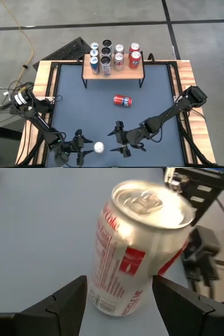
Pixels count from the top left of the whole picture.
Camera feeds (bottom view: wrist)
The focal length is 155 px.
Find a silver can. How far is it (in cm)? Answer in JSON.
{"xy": [140, 247], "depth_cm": 10.1}
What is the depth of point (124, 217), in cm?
10.2
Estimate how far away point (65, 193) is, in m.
0.33
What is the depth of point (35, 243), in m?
0.23
